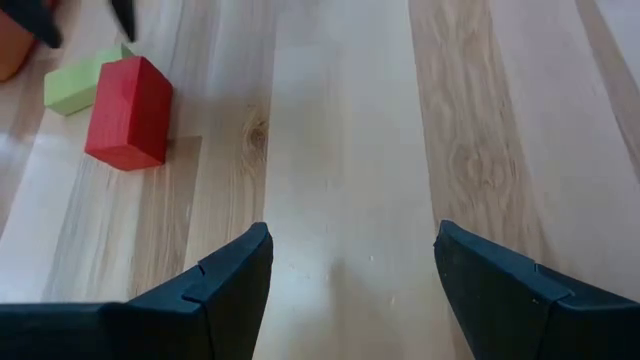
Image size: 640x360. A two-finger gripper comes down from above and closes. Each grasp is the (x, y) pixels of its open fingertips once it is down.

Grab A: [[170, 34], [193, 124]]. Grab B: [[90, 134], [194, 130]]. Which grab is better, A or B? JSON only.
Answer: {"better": "B", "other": "slips"}

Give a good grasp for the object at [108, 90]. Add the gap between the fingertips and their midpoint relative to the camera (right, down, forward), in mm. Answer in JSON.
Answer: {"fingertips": [[86, 162], [188, 150]], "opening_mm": 71, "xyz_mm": [-115, -16, 197]}

